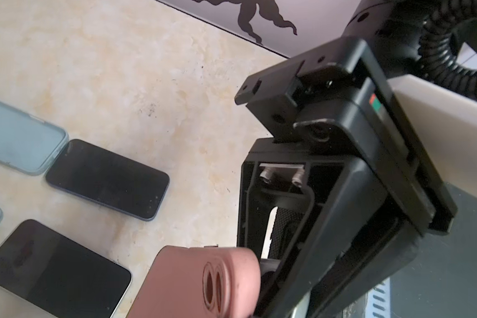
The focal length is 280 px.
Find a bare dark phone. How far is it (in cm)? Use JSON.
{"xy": [92, 172], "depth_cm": 37.6}
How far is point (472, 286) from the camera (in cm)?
43.9
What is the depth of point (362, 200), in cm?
9.8
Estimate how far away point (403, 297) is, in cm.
40.2
